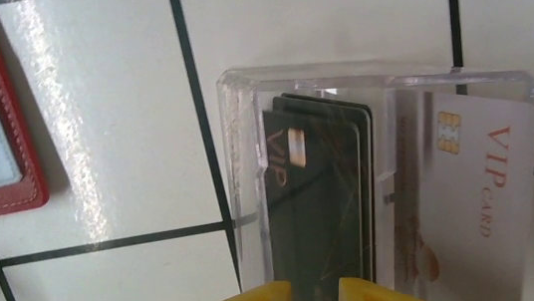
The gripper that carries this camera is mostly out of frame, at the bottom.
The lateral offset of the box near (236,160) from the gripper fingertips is 0.030 m to the left.
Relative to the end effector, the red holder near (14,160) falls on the left.
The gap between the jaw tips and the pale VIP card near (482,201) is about 0.051 m.
